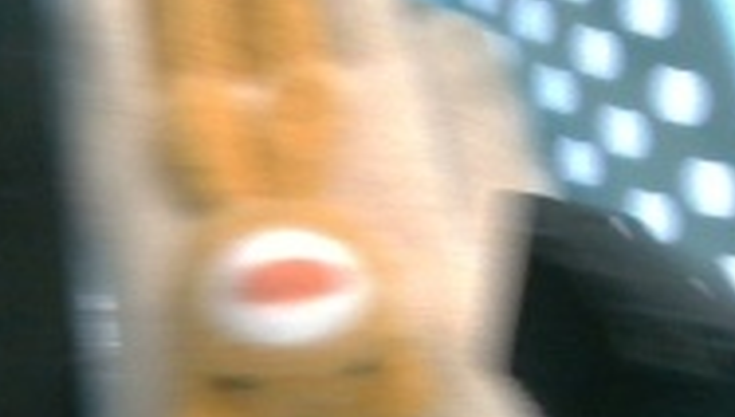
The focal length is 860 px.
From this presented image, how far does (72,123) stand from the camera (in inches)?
6.67

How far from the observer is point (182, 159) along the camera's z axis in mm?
155

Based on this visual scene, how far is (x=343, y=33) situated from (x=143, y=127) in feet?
0.139

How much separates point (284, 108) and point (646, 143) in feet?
0.200

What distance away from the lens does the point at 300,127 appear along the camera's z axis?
0.159 meters

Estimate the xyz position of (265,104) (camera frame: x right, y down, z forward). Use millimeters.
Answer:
(-20, -20, 162)

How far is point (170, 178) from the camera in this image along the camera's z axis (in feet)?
0.508

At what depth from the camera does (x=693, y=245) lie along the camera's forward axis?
14.8cm

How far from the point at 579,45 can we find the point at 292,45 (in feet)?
0.167

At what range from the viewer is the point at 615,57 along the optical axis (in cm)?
15.6

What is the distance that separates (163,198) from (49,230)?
27mm

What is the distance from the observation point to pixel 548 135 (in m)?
0.180

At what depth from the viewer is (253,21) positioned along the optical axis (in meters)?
0.168

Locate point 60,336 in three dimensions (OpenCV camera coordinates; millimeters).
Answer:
(-60, 25, 158)

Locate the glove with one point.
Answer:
[296, 332]
